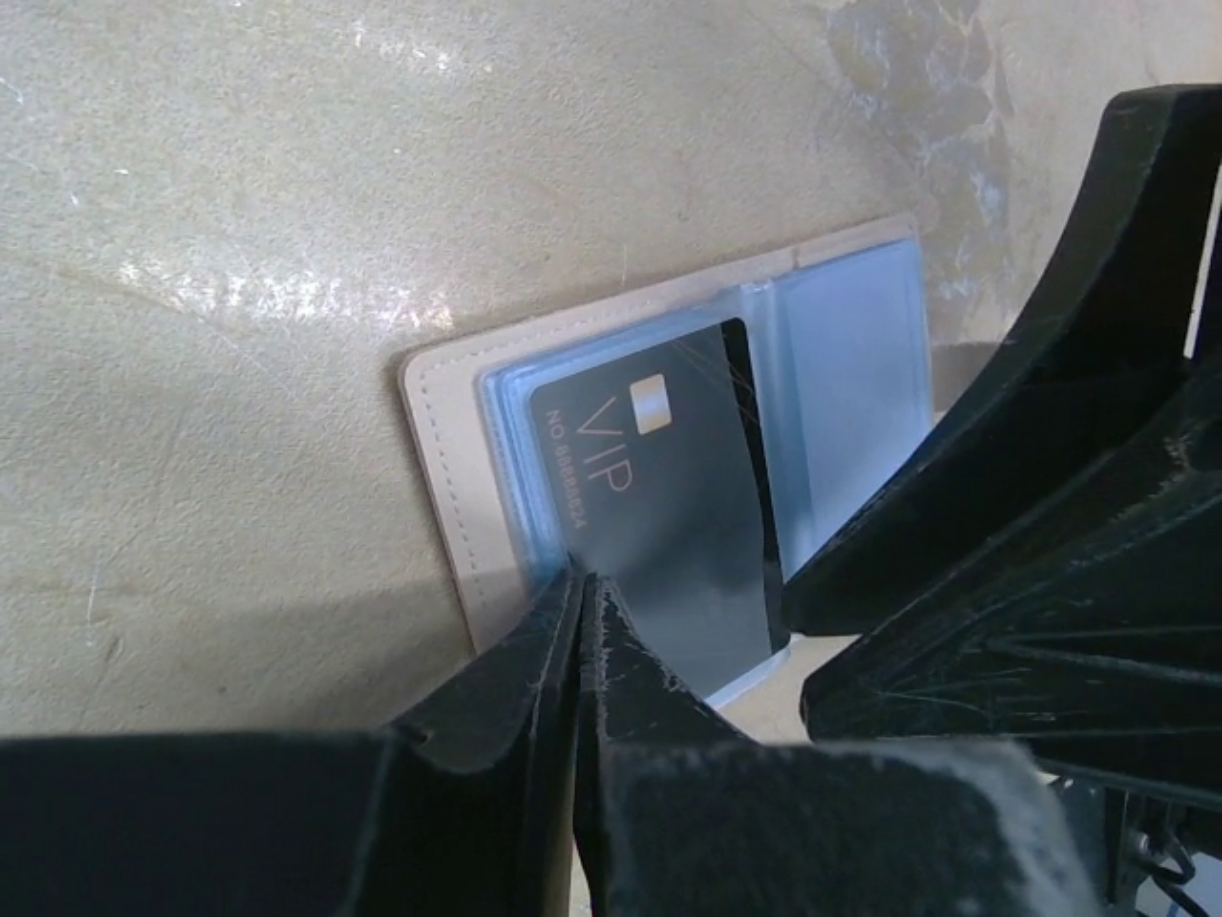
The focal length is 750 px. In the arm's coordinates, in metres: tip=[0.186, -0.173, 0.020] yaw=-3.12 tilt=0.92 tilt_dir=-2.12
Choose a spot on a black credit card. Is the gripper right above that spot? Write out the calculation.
Black credit card: pixel (671, 497)
Where the gripper would land: (554, 576)
Error right in the image ~ 0.026 m
Error up in the image ~ 0.015 m
Image right, in the arm's axes = (cos(yaw), sin(yaw)) = (cos(-3.12), sin(-3.12)) = (-1.000, -0.022)
Image up, in the arm's axes = (-sin(yaw), cos(yaw)) = (0.022, -1.000)
Move = error right * image right + error up * image up = 0.026 * (-1.000, -0.022) + 0.015 * (0.022, -1.000) = (-0.026, -0.016) m
Target = tip + move = (0.186, -0.173) + (-0.026, -0.016) = (0.160, -0.189) m
Distance to move = sqrt((-0.026)**2 + (-0.016)**2) = 0.031 m
Lined up (within 0.02 m)? 0.031 >= 0.02, so no
